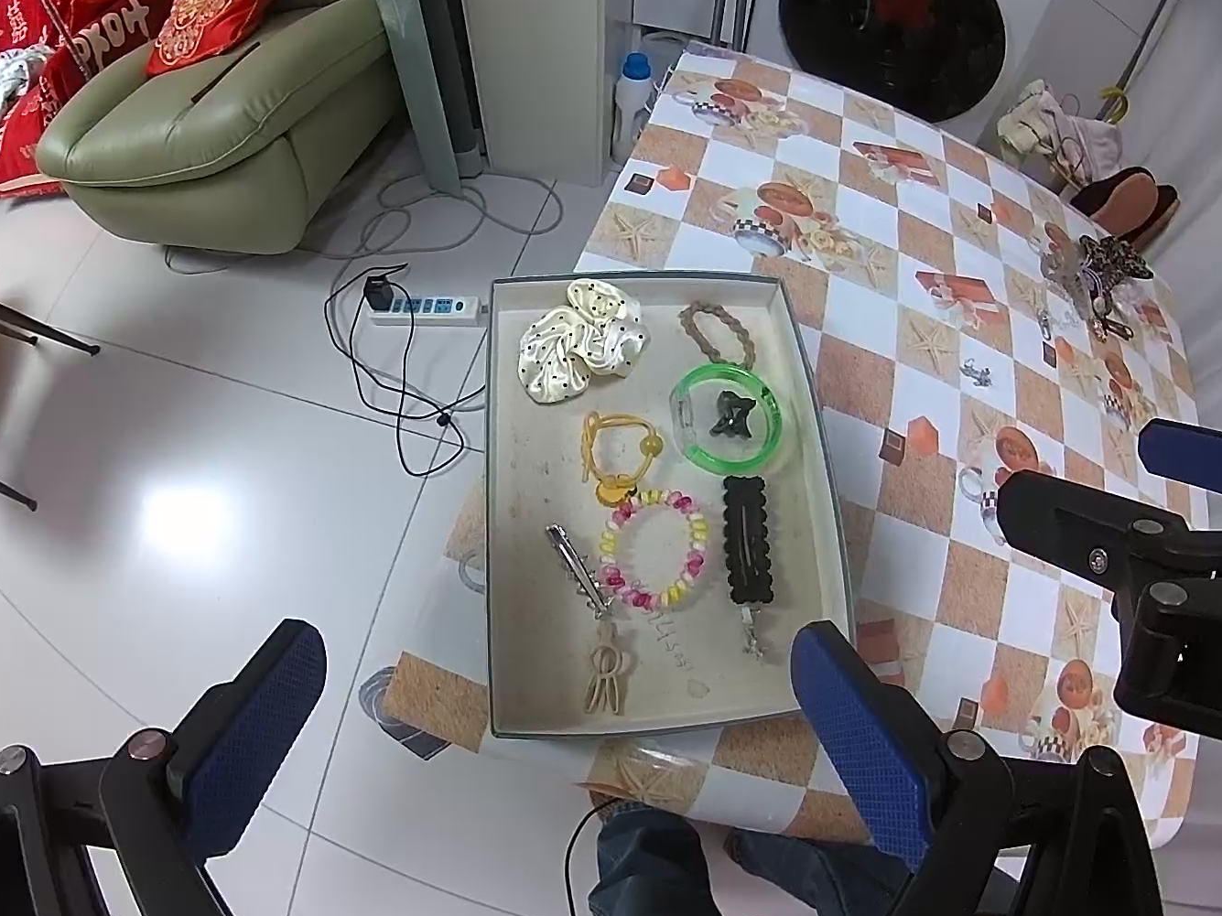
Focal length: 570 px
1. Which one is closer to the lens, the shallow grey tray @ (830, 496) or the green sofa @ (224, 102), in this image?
shallow grey tray
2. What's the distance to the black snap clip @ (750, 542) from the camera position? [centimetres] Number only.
33.5
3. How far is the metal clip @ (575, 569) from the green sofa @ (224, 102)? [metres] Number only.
0.908
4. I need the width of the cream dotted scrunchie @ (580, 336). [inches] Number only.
3.7
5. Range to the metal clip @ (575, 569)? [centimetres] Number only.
32.8
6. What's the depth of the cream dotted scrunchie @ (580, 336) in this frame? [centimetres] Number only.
33.4
